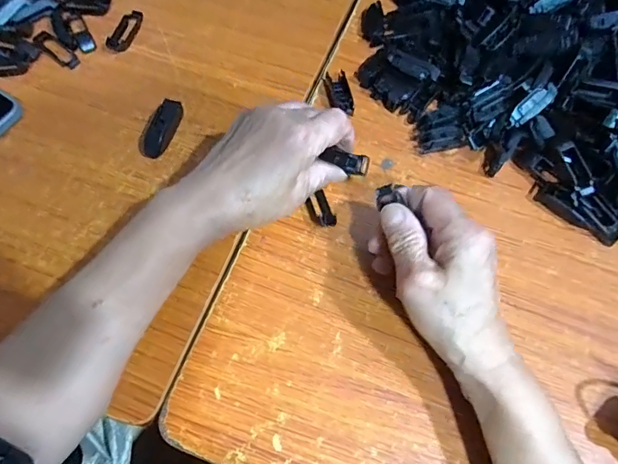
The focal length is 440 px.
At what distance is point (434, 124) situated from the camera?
1.297ft

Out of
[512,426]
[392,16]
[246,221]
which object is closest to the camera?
[512,426]

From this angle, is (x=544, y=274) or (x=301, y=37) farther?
(x=301, y=37)

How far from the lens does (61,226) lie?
0.369 meters

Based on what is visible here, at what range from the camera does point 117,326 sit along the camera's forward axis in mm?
280

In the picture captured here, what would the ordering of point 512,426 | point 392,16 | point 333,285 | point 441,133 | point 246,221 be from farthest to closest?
point 392,16 > point 441,133 > point 333,285 > point 246,221 > point 512,426

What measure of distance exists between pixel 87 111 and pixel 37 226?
0.122 meters

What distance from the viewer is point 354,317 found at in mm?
334

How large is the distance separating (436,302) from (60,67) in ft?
1.371

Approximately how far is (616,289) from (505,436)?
17.9 centimetres

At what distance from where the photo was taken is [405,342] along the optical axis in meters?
0.328

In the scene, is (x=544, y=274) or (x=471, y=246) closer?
(x=471, y=246)

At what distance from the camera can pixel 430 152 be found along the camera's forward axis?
0.396 meters

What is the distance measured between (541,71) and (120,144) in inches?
15.33

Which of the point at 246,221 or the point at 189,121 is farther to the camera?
the point at 189,121

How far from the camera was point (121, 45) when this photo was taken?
1.453ft

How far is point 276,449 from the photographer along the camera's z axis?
0.295m

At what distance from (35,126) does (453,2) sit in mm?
422

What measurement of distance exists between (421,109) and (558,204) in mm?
142

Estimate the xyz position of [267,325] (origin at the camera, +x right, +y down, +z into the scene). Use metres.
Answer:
(-0.031, 0.070, 0.330)

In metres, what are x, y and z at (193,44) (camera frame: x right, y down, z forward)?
(-0.119, -0.194, 0.455)

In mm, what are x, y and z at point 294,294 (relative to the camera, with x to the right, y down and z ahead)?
(-11, 49, 341)

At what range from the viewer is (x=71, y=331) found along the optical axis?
0.885 feet
